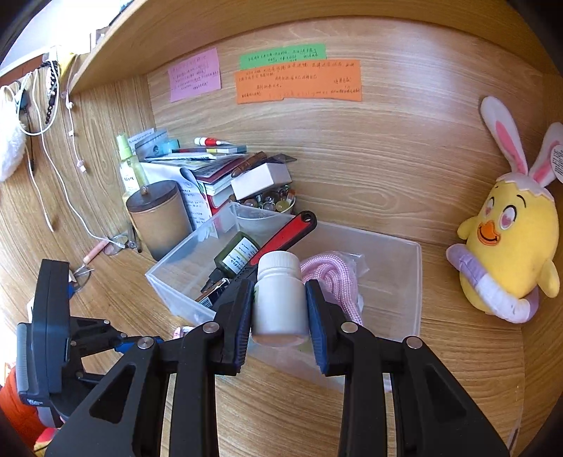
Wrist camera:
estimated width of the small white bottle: 1.0 inches
